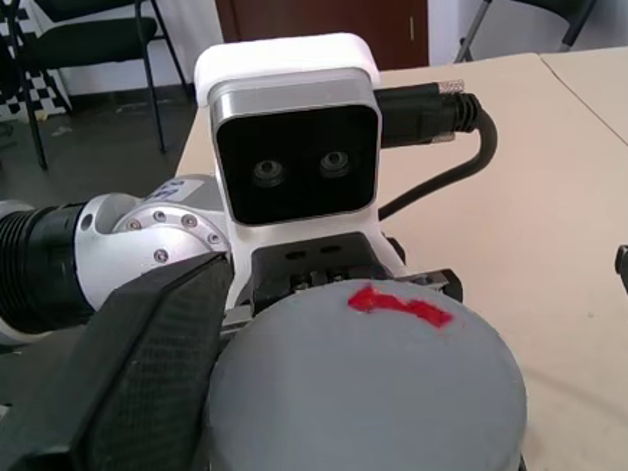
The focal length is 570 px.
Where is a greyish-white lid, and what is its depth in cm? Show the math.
Location: (367, 399)
Edges: (209, 422), (526, 422)
Apparent size = 526 - 209 = 317 px
Real size ≈ 4.4 cm
Depth = focal length * real size / apparent size = 570 * 4.4 / 317 = 7.9 cm
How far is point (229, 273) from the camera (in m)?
0.094
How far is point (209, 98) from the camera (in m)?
0.139
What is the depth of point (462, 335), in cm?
8.7
